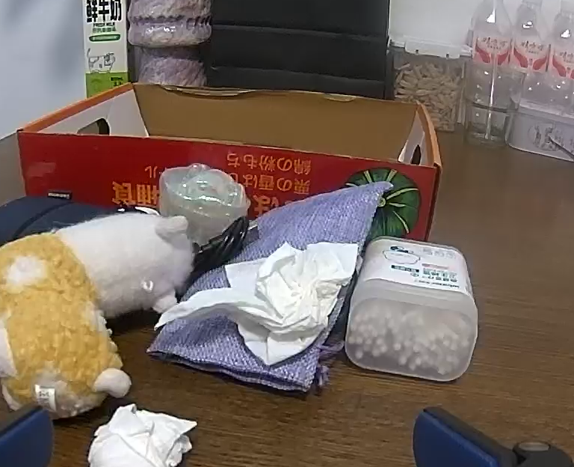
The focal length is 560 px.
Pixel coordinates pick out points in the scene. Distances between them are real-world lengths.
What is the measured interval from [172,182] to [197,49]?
1.785ft

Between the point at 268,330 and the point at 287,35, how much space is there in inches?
24.35

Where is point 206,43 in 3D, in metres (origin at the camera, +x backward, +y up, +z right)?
(-0.838, 0.302, -0.122)

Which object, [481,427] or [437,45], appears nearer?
[481,427]

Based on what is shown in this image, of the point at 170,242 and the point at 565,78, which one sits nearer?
the point at 170,242

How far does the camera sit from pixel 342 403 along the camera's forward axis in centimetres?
26.3

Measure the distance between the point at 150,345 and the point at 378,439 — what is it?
0.436 ft

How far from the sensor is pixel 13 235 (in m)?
0.343

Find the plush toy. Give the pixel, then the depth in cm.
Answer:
(68,311), 23.1 cm

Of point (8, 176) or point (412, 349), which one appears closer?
point (412, 349)

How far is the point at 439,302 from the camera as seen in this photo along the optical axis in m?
0.271

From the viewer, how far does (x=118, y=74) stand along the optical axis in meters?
0.871

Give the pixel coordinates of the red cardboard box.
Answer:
(66, 166)

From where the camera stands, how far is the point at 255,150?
0.389 meters

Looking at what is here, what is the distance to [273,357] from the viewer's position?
0.248 metres

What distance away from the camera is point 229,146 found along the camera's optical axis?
1.280 ft

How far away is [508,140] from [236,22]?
42.9 centimetres

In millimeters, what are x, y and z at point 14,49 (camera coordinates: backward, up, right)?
(-991, 386, -542)

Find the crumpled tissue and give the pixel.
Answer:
[137,453]

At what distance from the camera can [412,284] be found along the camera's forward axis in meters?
0.282
